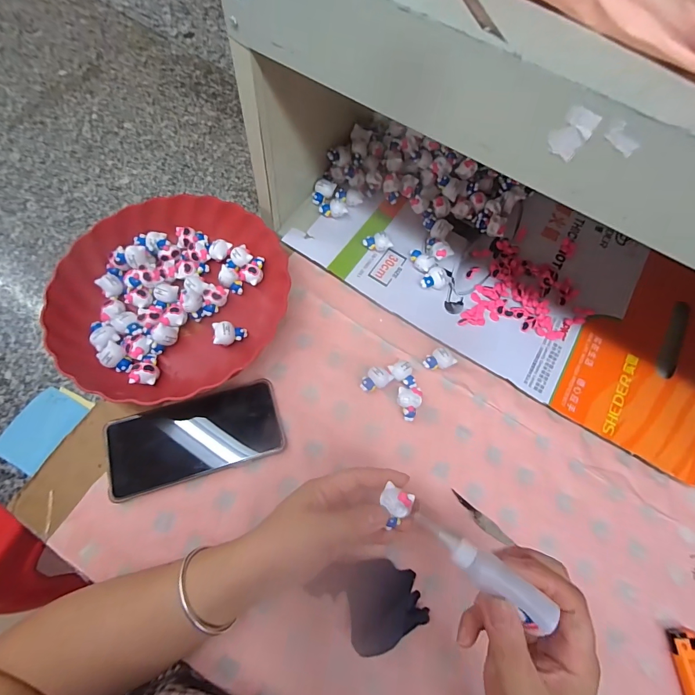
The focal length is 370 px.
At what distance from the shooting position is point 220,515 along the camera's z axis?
34.9 cm

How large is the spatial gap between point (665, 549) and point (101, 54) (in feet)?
3.17

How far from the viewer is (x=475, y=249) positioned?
0.47m

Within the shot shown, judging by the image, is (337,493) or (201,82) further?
(201,82)

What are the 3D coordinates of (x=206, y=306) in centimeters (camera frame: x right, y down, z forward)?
(-15.7, -4.6, 40.6)

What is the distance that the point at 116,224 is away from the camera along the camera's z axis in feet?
1.37

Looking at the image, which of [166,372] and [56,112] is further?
[56,112]

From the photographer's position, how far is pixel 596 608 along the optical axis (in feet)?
1.14

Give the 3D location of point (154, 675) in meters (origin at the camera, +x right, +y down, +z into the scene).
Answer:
(-0.151, 0.256, 0.287)

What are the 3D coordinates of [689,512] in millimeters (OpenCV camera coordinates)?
(351, 169, 382)

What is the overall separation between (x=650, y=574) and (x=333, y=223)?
0.50m

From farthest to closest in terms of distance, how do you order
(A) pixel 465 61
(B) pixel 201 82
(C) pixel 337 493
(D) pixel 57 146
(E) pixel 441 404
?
(B) pixel 201 82 > (D) pixel 57 146 > (E) pixel 441 404 > (C) pixel 337 493 > (A) pixel 465 61

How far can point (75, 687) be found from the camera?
26.6 centimetres

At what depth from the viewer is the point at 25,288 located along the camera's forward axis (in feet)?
1.38

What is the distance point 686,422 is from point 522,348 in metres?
0.19

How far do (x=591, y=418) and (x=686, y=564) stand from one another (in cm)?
15.8

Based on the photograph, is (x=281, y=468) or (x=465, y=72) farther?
(x=281, y=468)

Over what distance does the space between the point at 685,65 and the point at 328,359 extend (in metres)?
0.34

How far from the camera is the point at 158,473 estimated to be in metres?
0.35

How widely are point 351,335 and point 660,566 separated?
1.260ft

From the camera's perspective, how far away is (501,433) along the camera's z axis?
398 mm

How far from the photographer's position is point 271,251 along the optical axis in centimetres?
41.9

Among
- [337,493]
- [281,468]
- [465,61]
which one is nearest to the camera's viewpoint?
[465,61]
